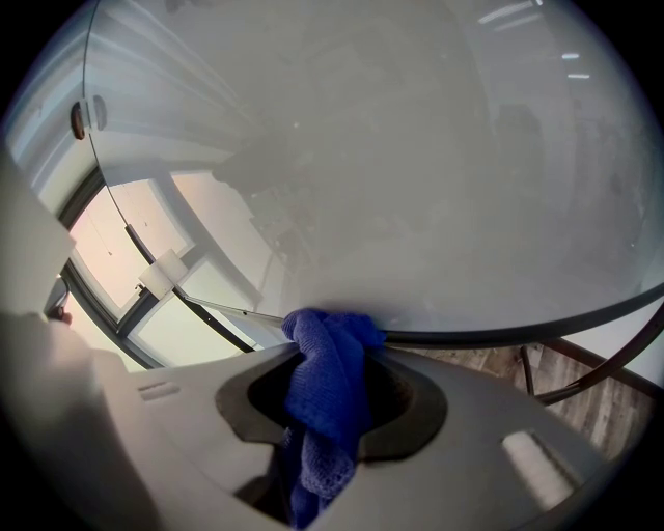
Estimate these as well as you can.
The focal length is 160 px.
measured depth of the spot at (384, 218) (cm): 6.4
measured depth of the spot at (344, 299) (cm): 9.9
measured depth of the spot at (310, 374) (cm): 6.9
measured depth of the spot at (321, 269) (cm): 9.3
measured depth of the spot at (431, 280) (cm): 7.0
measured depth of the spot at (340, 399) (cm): 6.4
